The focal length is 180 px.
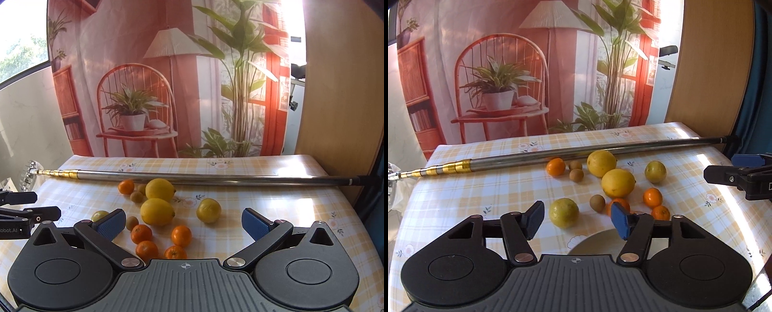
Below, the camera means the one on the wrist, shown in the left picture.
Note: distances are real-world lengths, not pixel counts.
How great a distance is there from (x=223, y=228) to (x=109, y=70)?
0.808 metres

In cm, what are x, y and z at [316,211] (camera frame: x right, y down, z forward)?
(29.2, 9.7, 31.1)

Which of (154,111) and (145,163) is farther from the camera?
(154,111)

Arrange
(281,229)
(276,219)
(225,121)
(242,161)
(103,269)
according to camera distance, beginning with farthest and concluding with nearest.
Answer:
(225,121) → (242,161) → (276,219) → (281,229) → (103,269)

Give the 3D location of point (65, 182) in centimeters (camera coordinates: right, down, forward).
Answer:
(-38.3, 4.7, 48.8)

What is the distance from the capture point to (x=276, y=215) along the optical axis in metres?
0.327

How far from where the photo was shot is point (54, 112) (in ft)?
3.376

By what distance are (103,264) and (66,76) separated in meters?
1.074

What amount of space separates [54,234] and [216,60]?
2.420ft

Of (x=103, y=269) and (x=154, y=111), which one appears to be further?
(x=154, y=111)

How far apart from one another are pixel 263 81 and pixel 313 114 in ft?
0.808

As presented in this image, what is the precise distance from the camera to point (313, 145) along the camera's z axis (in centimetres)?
51.2

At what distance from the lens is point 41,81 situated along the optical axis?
867mm

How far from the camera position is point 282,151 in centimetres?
74.9

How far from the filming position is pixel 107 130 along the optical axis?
90.0 cm

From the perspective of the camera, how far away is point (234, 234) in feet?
1.012

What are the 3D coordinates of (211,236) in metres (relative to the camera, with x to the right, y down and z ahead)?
(0.050, 0.125, 0.309)

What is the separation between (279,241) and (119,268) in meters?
0.069

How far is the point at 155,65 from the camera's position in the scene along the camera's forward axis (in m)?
0.667

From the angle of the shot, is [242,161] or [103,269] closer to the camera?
[103,269]

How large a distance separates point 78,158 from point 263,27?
0.898 metres

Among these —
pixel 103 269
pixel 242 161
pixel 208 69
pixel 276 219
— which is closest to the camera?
pixel 103 269

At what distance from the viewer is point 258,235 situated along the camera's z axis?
104 millimetres
